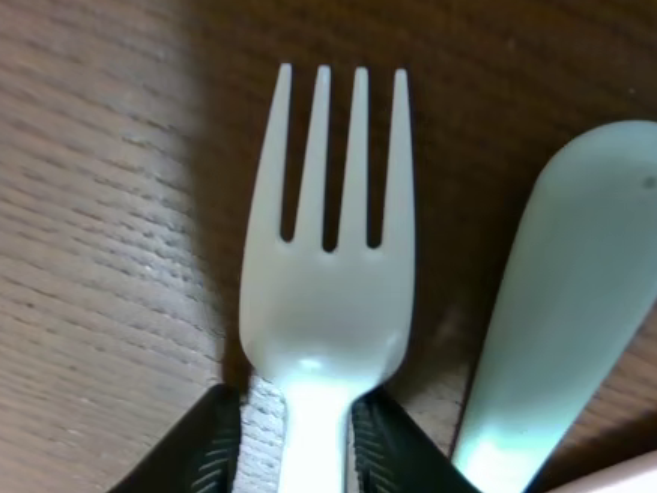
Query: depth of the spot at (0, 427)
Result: approximately 10.7 centimeters
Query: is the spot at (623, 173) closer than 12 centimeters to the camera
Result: yes
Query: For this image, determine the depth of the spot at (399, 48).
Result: approximately 6.5 centimeters
